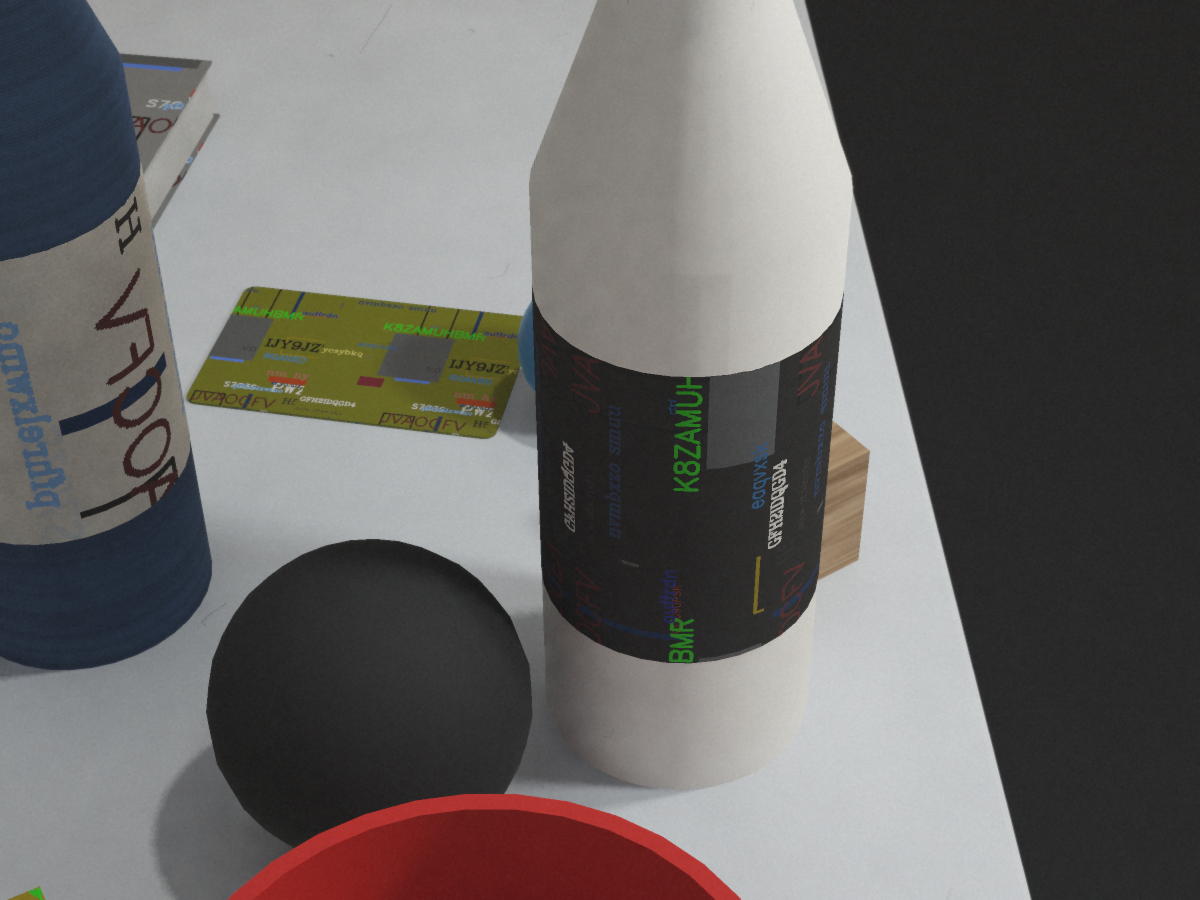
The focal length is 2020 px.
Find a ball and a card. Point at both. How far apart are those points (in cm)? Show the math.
Ball: at (366, 688), depth ≈ 38.4 cm
Card: at (363, 362), depth ≈ 55.7 cm
Offset in the image plane ≈ 7.3 cm
Depth offset = 55.7 − 38.4 = 17.3 cm
Straight-line distance = √(offset in the image plane² + depth offset²) = √(7.3² + 17.3²) = 18.8 cm
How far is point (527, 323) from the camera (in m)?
0.522
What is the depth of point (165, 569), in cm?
46.7
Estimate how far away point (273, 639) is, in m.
0.392
